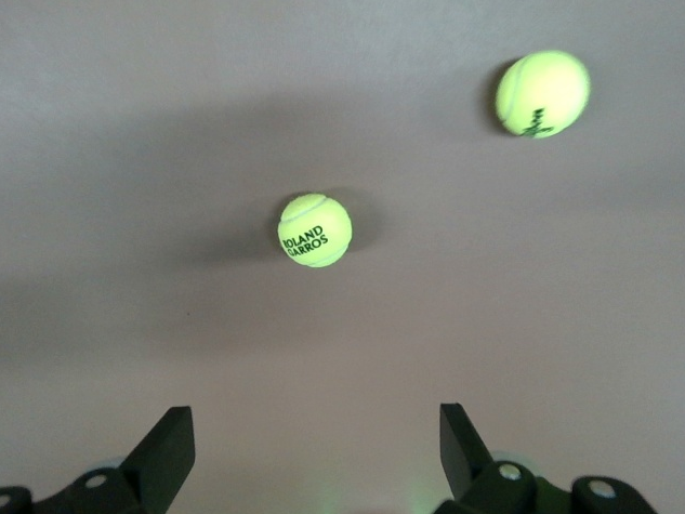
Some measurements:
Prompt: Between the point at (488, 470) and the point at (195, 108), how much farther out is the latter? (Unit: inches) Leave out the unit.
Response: 10.8

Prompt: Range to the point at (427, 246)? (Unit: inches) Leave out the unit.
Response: 17.2

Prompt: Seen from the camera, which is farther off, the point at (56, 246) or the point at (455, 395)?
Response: point at (455, 395)

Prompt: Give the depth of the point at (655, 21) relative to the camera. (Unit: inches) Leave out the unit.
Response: 13.8

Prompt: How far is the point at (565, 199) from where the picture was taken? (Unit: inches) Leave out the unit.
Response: 16.4

